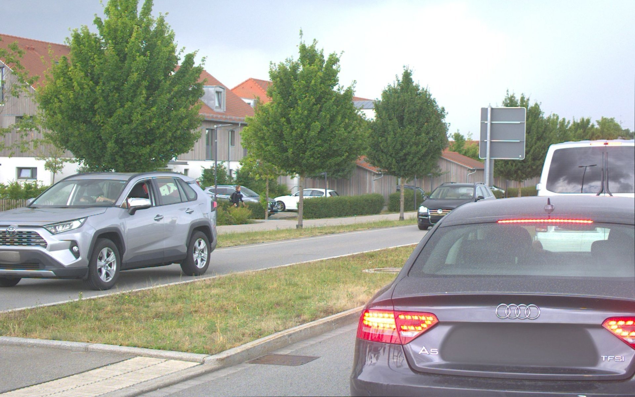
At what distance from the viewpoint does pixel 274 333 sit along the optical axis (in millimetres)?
10701

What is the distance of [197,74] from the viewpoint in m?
30.0

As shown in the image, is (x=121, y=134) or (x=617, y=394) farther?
(x=121, y=134)

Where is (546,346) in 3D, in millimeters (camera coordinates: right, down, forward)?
(971, 631, 4752)

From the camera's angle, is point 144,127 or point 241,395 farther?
point 144,127

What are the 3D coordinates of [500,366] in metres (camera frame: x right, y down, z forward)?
(0.80, 0.74, 4.87)

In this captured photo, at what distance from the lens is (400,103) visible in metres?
52.0

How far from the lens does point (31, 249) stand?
15074 mm

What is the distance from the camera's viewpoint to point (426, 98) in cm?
5204

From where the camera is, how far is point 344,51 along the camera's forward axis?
41924 mm

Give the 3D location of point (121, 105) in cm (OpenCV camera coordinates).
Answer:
(-500, -230, 2931)

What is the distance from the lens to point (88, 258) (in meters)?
15.0

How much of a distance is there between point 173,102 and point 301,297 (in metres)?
16.3

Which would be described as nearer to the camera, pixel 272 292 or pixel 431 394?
pixel 431 394

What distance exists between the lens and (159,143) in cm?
3019

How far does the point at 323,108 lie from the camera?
40852mm

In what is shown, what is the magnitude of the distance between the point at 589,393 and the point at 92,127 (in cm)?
2572

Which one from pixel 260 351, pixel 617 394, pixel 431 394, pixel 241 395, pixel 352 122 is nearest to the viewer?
pixel 617 394

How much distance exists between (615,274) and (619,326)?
9.9 inches

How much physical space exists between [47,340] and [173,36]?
2110 cm

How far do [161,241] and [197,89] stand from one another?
45.9 feet

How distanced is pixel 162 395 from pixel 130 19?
2353cm

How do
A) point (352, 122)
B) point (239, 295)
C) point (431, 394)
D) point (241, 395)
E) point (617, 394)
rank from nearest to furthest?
point (617, 394)
point (431, 394)
point (241, 395)
point (239, 295)
point (352, 122)
